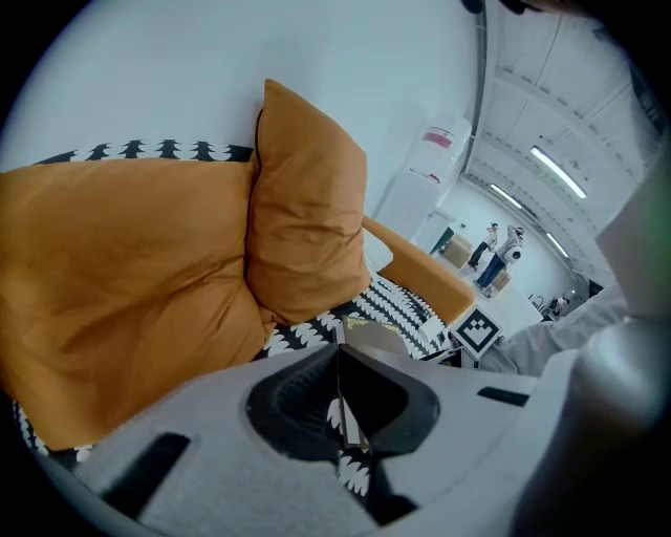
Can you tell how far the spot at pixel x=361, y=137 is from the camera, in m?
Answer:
It's about 0.526 metres away.
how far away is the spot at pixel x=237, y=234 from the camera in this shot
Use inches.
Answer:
I'd say 9.6 inches.
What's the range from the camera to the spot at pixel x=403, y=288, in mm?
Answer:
The depth is 578 millimetres.
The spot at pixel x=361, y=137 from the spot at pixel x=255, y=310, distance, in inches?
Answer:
approx 27.7 inches
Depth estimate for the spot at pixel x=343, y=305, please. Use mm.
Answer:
Depth: 415 millimetres.
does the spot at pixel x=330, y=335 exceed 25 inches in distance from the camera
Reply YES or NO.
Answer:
NO.
